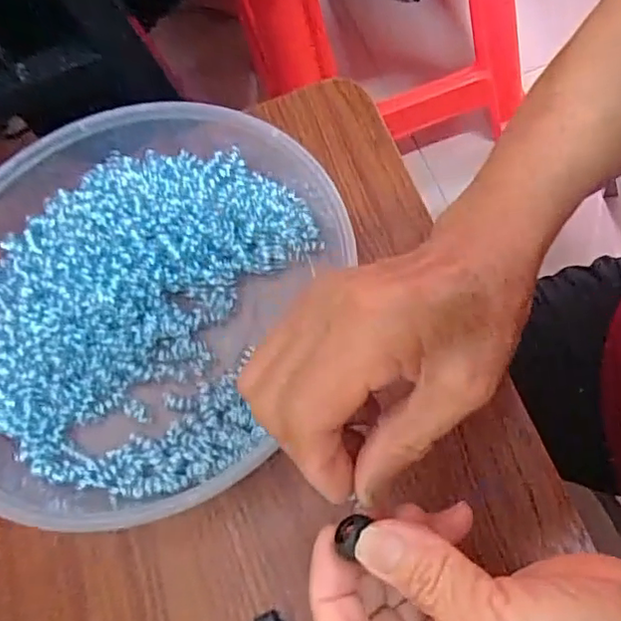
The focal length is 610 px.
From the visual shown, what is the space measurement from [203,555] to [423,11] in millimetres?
1159

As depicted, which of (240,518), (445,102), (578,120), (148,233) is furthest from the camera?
(445,102)

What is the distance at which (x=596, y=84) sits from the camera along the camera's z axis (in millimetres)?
266

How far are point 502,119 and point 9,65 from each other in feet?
2.201

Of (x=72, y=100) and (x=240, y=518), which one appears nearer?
(x=240, y=518)

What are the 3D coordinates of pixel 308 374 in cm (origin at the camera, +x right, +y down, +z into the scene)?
(0.2, 2.1, 20.2)

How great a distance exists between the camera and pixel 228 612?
1.022 feet

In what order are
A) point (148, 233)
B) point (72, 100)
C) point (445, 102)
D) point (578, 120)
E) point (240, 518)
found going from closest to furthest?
1. point (578, 120)
2. point (240, 518)
3. point (148, 233)
4. point (72, 100)
5. point (445, 102)

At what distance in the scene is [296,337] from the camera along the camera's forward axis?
0.214 meters

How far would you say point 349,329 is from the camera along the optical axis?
0.194 metres

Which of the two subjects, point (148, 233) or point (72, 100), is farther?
point (72, 100)

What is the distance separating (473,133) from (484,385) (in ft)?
2.919

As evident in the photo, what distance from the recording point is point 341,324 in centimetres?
19.6

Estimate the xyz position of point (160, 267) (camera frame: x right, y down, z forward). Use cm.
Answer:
(-7.5, -2.4, 36.1)

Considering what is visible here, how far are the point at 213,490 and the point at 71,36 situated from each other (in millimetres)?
381

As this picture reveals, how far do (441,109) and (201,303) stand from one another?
65.7 centimetres

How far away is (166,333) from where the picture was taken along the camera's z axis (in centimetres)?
36.1

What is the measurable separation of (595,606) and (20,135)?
0.552 metres

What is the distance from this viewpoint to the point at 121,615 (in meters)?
0.332

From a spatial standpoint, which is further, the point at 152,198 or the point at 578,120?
the point at 152,198

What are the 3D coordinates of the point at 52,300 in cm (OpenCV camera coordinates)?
(-12.6, -0.5, 35.7)

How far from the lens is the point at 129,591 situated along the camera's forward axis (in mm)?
336

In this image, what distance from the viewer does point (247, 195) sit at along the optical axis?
36.5 cm
